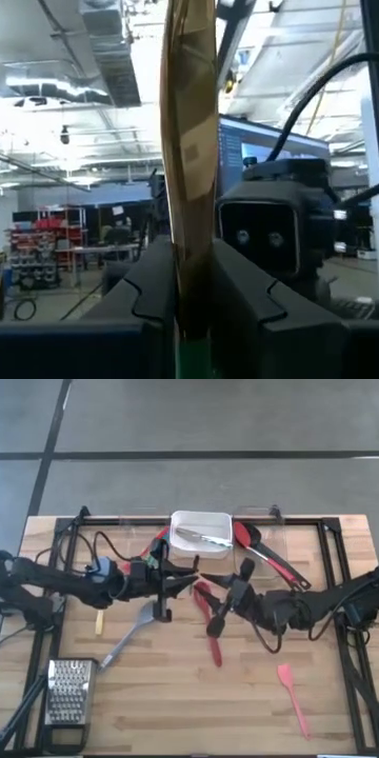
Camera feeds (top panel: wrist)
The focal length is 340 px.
Does the camera see the surface at (248,275) at a greater distance than the surface at (266,237)? -> No.
Does the camera see the slim utensil near (187,158) at a greater distance than the surface at (25,25)? -> No.
Does the camera see the surface at (95,166) at a greater distance than the surface at (275,77)? -> Yes.
How far is the surface at (114,136) from where the picture was taken? Give it in m. -> It's roughly 5.41 m from the lens.
